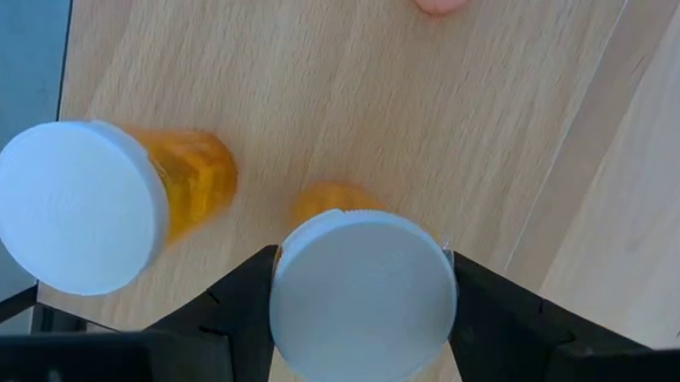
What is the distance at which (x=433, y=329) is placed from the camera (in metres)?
0.084

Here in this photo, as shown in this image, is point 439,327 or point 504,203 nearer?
point 439,327

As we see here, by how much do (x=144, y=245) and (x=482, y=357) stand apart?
0.263 ft

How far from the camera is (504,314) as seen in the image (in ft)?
0.221

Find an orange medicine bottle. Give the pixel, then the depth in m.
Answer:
[192, 174], 0.116 m

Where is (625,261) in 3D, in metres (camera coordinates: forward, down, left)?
(0.191, 0.035, -0.143)

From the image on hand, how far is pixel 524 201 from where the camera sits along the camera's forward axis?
5.76 inches

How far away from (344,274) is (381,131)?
78mm

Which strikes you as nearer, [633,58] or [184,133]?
[184,133]

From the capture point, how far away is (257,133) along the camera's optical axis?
0.492 feet

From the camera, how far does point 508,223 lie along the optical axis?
5.84 inches

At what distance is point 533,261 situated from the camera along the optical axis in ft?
0.641

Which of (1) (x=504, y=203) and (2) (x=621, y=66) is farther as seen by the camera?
(2) (x=621, y=66)

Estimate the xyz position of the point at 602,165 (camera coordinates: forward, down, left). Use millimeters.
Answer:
(183, -12, -125)

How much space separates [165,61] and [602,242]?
0.217m

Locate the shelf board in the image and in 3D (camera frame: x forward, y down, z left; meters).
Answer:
(424, 127), at (0.144, -0.024, -0.031)

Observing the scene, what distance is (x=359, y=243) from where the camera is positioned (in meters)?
0.081

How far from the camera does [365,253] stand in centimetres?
8.1

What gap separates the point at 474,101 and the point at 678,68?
0.108 m
